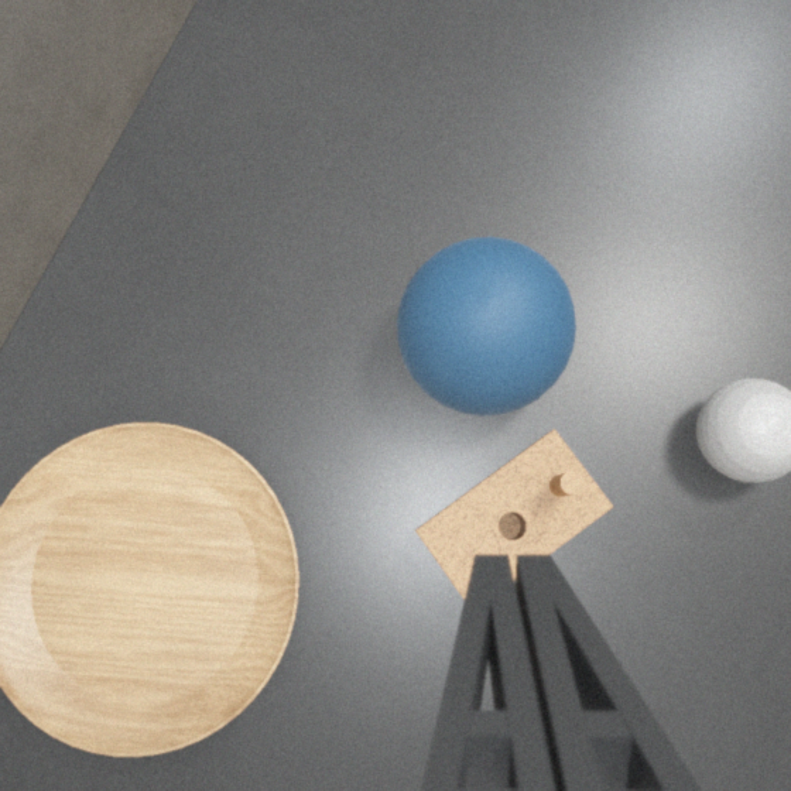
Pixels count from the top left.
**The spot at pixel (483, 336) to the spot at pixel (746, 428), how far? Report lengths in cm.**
approximately 11.1 cm

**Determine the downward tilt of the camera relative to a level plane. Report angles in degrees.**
approximately 81 degrees

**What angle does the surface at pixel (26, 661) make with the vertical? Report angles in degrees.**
approximately 67 degrees

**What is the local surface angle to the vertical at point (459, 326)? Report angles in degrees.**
approximately 67 degrees

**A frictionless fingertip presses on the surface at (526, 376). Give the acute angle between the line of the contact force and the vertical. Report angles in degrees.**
approximately 51 degrees

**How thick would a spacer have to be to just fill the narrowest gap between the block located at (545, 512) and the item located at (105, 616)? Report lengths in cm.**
approximately 5.0 cm

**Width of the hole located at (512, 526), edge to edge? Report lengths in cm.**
approximately 1.1 cm

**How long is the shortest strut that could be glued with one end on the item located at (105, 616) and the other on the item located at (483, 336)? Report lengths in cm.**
approximately 7.6 cm

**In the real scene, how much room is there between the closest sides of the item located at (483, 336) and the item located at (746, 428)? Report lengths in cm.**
approximately 6.0 cm

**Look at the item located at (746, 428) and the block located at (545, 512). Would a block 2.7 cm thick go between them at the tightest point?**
yes

